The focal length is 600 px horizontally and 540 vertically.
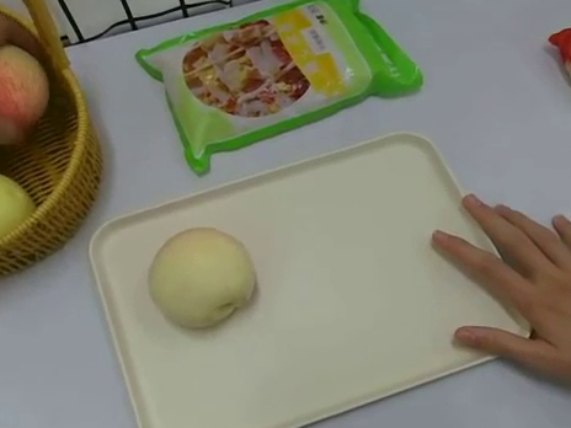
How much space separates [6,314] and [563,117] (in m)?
0.51

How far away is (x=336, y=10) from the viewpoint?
546mm

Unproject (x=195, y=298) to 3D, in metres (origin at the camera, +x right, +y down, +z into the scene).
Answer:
(-0.062, 0.065, 0.411)

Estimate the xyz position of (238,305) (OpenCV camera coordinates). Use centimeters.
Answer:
(-3.5, 7.5, 44.1)

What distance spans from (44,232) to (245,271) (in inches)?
6.02

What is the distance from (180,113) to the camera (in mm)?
509

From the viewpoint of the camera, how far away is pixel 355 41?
1.730ft

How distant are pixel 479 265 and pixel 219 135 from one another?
0.24 meters

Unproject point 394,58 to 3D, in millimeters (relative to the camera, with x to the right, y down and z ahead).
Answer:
(96, -152, 530)

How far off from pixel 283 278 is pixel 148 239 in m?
0.11

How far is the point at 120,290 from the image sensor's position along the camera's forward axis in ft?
1.51

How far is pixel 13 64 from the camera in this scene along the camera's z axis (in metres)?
0.44

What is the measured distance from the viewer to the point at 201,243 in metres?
0.42

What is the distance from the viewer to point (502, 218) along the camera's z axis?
18.38 inches

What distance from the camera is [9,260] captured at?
1.458 feet

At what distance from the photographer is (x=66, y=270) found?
476 millimetres
